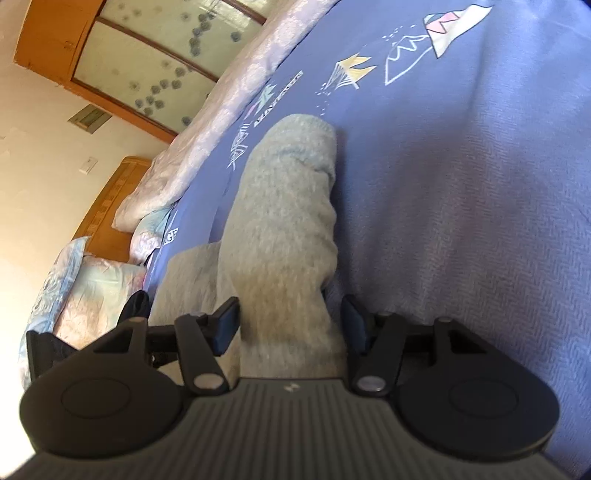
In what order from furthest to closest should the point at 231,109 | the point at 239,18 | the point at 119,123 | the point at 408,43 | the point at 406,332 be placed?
1. the point at 119,123
2. the point at 239,18
3. the point at 231,109
4. the point at 408,43
5. the point at 406,332

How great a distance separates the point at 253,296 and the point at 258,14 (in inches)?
88.72

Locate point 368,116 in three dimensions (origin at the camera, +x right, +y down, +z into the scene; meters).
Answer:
(0.074, -0.122, 0.247)

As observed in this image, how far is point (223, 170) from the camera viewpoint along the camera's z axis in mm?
664

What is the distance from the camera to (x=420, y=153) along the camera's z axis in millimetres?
171

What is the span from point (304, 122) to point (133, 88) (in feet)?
8.101

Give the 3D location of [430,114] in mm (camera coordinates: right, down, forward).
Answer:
(105, -97, 178)

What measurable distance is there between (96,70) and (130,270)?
1.999 m

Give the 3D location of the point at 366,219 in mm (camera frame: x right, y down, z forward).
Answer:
(51, -15, 189)

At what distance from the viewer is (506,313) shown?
9.0 centimetres

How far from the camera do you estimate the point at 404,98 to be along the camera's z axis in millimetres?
212

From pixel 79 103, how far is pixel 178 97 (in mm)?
962

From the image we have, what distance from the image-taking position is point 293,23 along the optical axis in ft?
2.117

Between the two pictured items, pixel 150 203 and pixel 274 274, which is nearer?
pixel 274 274

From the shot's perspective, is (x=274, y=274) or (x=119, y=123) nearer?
(x=274, y=274)

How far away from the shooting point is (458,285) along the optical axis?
0.380 feet

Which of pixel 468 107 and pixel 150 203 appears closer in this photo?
pixel 468 107

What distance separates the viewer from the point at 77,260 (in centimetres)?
82.7

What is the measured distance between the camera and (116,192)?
4.979ft

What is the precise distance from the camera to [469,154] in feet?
0.450

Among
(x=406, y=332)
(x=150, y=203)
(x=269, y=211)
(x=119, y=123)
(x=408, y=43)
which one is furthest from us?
(x=119, y=123)

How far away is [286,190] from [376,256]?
69 mm

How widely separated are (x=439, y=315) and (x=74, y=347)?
104.7 cm
